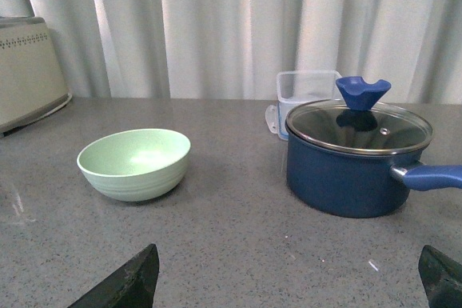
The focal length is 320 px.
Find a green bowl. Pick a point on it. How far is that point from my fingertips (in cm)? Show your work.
Where the fingertips would meet: pixel (281, 252), depth ~ 10.0 cm
Green bowl: pixel (136, 165), depth ~ 45.4 cm
Ahead = object depth - fingertip depth = 45.4 - 10.0 = 35.4 cm
Right of the fingertips ~ -17.9 cm
Down from the fingertips ~ -4.5 cm
Distance = sqrt(ahead**2 + right**2 + down**2) = sqrt(35.4**2 + (-17.9)**2 + (-4.5)**2) = 39.9 cm
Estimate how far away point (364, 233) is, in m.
0.35
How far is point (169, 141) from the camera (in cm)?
45.2
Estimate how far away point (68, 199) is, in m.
0.40
